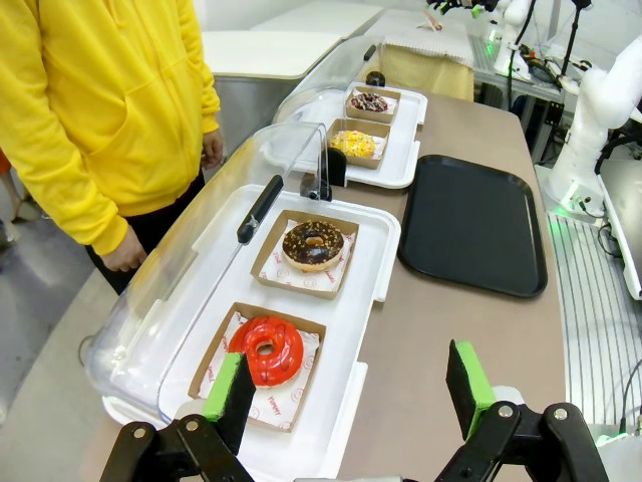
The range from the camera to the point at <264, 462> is 0.363 m.
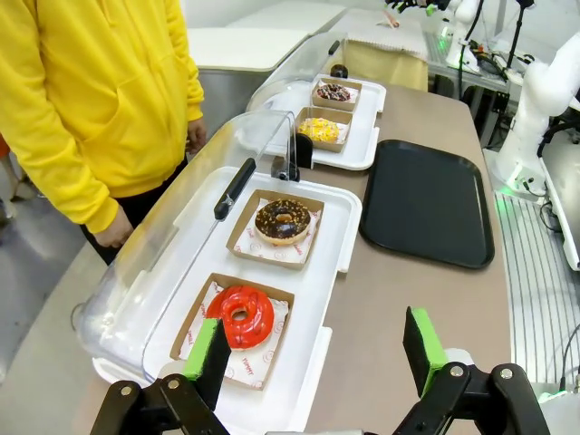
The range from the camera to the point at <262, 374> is 0.403 m.
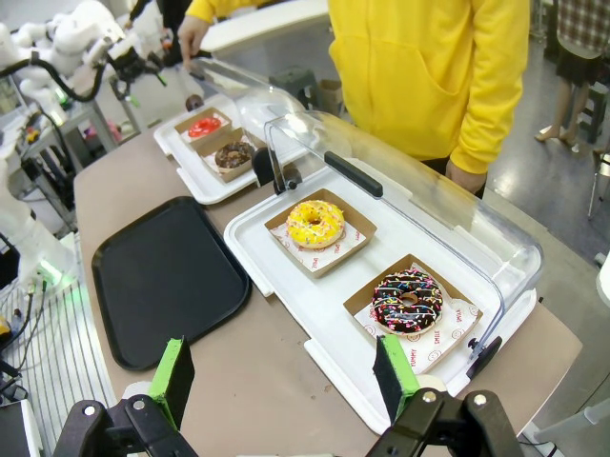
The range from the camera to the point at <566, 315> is 1.097 m.
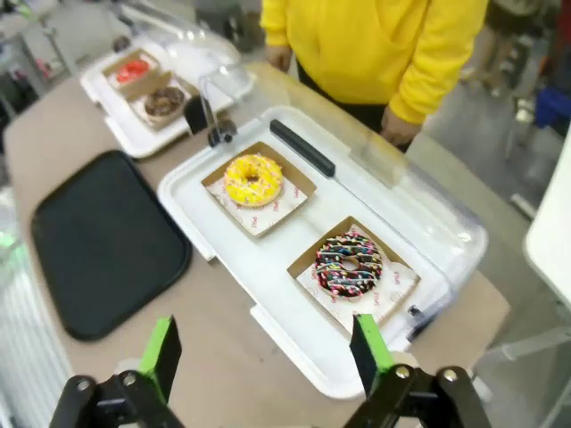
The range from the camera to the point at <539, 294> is 0.994 m.
